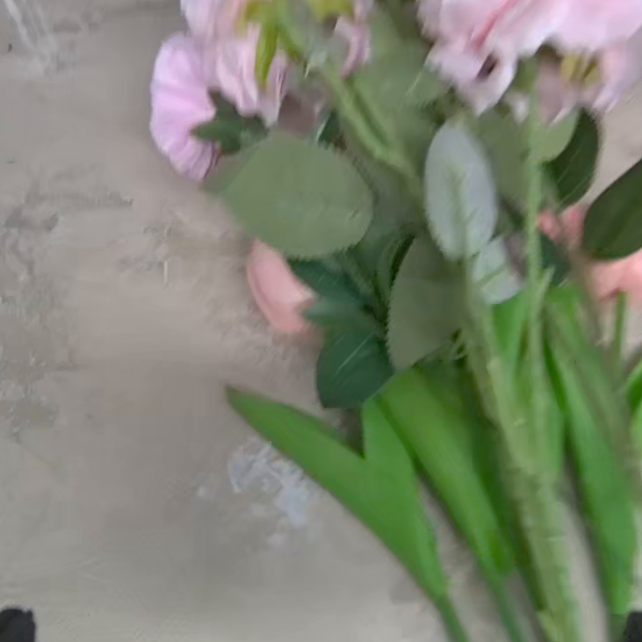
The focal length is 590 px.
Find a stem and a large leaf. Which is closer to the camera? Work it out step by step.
Stem: at (443, 604), depth ≈ 20.4 cm
Large leaf: at (298, 195), depth ≈ 22.8 cm
Compare the depths: 20.4 < 22.8
Closer: stem
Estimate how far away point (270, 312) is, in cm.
24.4
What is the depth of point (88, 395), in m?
0.24
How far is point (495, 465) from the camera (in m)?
0.21
